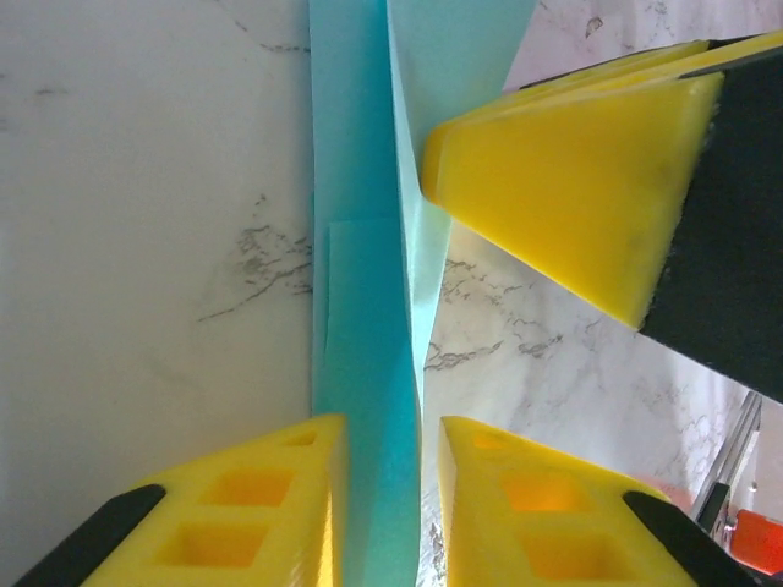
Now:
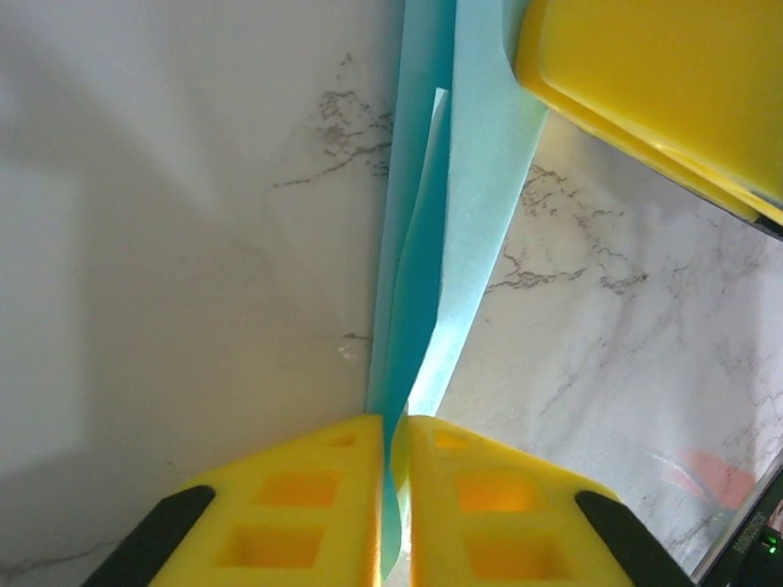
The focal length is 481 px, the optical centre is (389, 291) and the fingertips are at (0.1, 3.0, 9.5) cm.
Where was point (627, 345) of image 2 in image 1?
[551, 401]
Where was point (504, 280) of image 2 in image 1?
[428, 364]
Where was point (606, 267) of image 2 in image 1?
[522, 335]
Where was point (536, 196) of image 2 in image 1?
[449, 285]
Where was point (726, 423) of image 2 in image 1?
[655, 454]
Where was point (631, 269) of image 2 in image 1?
[546, 333]
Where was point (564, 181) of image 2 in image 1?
[474, 268]
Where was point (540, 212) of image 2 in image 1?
[454, 298]
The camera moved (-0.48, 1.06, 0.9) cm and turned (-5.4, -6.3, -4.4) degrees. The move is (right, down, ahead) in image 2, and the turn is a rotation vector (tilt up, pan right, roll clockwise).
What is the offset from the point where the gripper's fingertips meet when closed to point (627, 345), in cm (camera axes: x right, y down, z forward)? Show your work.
In image 1: (551, 401)
Lens distortion: small
With the camera's turn undone = (551, 401) rotated by (5.4, 6.3, 4.4) degrees = (601, 372)
Shift in y = 372 - 345 = 27 px
Pixels from centre = 372 - 291 = 81 px
Depth = (focal length * move down - pixels from centre * move ahead) / shift = (481 * 1.06 - 81 * 0.9) / 27 = (509.86 - 72.9) / 27 = 436.96 / 27 = 16.2 cm
Right of the camera = (x - centre x) * depth / focal length = (627 - 389) * 16.2 / 481 = 8.0 cm
Down from the camera = (y - centre y) * depth / focal length = (345 - 291) * 16.2 / 481 = 1.8 cm
Offset = (right, down, depth) - fingertips = (8.0, 1.8, 16.2) - (0.1, 3.0, 9.5) = (7.9, -1.2, 6.7) cm
Between the fingers? no
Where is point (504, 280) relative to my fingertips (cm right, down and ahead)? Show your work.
In image 1: (428, 364)
Lens distortion: small
With the camera's turn undone = (428, 364) rotated by (5.4, 6.3, 4.4) degrees = (477, 324)
Shift in y = 324 - 280 = 44 px
Pixels from centre = 324 - 291 = 33 px
Depth = (focal length * move down - pixels from centre * move ahead) / shift = (481 * 1.06 - 33 * 0.9) / 44 = (509.86 - 29.7) / 44 = 480.16 / 44 = 10.9 cm
Right of the camera = (x - centre x) * depth / focal length = (504 - 389) * 10.9 / 481 = 2.6 cm
Down from the camera = (y - centre y) * depth / focal length = (280 - 291) * 10.9 / 481 = -0.2 cm
Offset = (right, down, depth) - fingertips = (2.6, -0.2, 10.9) - (0.1, 3.0, 9.5) = (2.5, -3.2, 1.4) cm
Between the fingers? no
